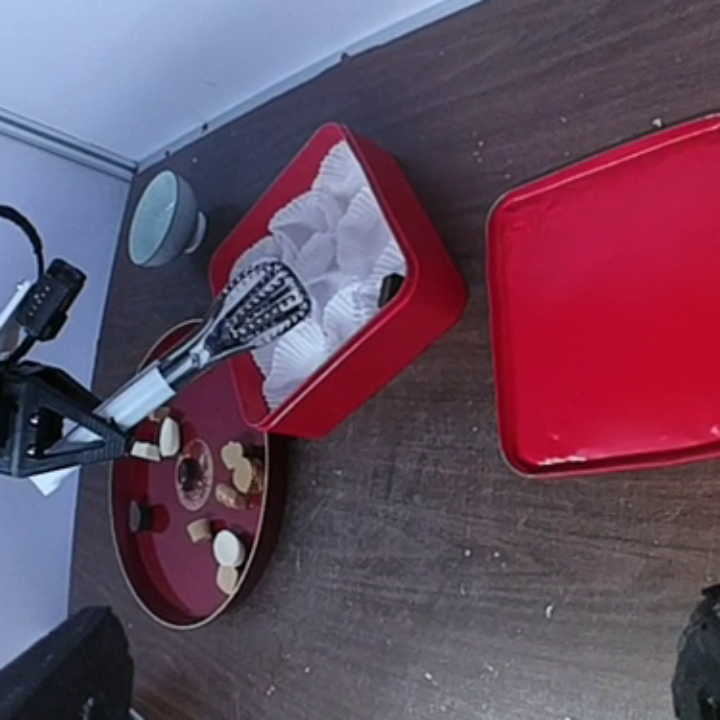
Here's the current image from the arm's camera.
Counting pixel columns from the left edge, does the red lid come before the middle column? No.
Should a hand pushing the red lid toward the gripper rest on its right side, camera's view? Yes.
